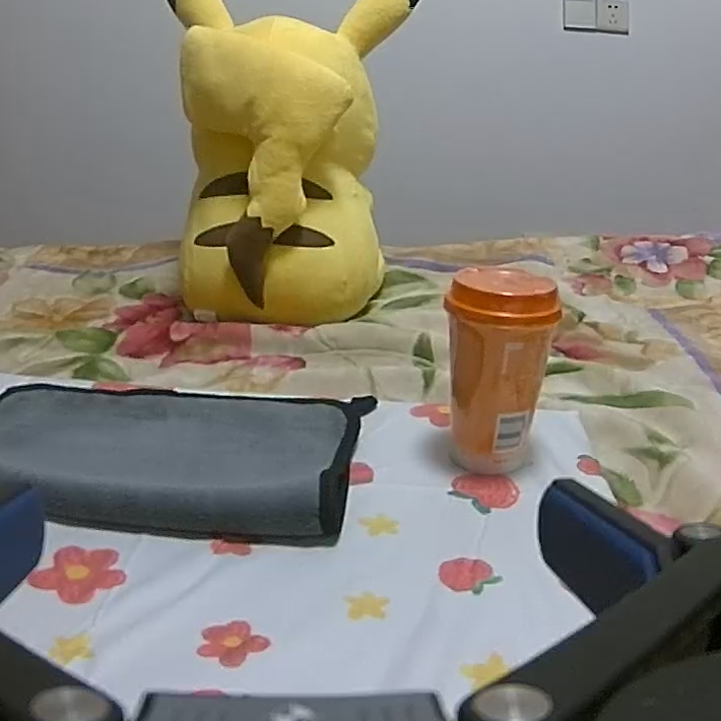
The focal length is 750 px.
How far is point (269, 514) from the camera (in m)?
0.439
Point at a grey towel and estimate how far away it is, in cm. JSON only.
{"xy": [165, 462], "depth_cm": 51.2}
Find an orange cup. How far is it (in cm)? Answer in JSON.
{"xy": [503, 311], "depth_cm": 47.5}
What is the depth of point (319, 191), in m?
0.858
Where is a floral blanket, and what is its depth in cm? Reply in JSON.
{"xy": [706, 416], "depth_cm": 60.8}
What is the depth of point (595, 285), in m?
0.965
